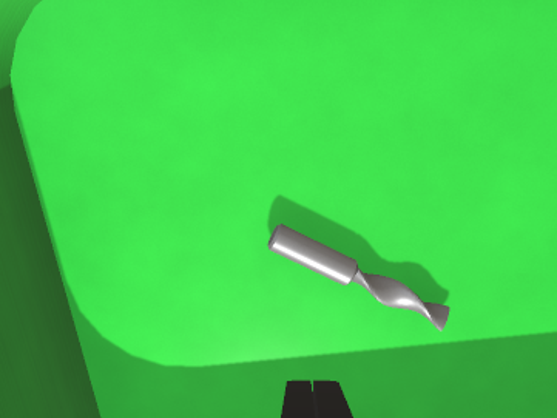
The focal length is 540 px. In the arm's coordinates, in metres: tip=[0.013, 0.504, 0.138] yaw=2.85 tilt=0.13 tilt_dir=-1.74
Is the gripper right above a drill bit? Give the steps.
Drill bit: at (349, 272)
Spot straight below the gripper: (293, 219)
Error right in the image ~ 0.025 m
Error up in the image ~ -0.020 m
Image right, in the arm's axes = (cos(yaw), sin(yaw)) = (cos(2.85), sin(2.85)) = (-0.958, 0.287)
Image up, in the arm's axes = (-sin(yaw), cos(yaw)) = (-0.287, -0.958)
Move = error right * image right + error up * image up = 0.025 * (-0.958, 0.287) + (-0.020) * (-0.287, -0.958) = (-0.018, 0.026) m
New position = tip + move = (0.013, 0.504) + (-0.018, 0.026) = (-0.005, 0.530) m
Length of the move = sqrt((-0.018)**2 + 0.026**2) = 0.032 m
Lined up (within 0.02 m)? 0.032 >= 0.02, so no
